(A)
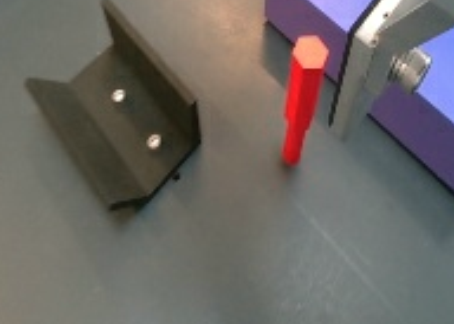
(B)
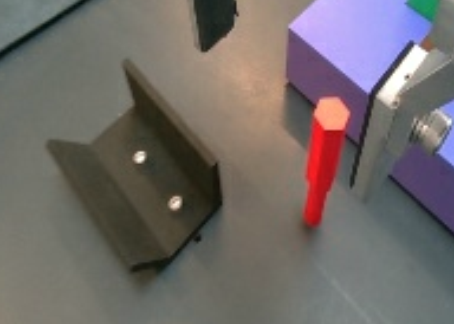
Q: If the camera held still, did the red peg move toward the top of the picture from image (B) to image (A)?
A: Yes.
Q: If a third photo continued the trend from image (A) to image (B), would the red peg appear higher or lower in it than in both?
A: Lower.
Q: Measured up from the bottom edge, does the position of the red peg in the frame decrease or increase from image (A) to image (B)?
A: Decrease.
